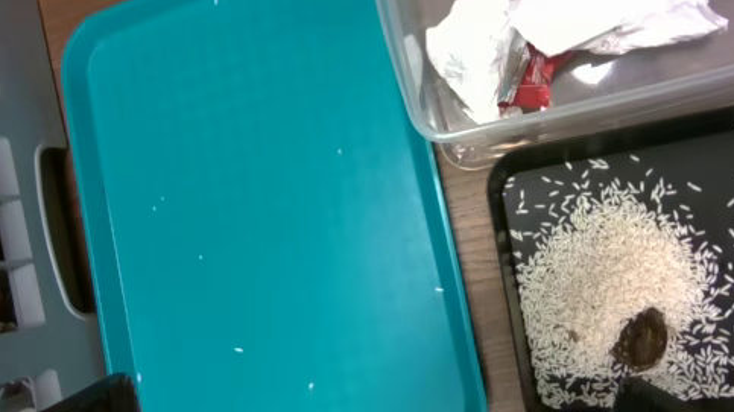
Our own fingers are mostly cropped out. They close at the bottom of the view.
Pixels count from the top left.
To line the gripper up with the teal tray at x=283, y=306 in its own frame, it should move 7.2 cm left and 15.0 cm down.
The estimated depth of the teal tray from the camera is 38.7 cm.
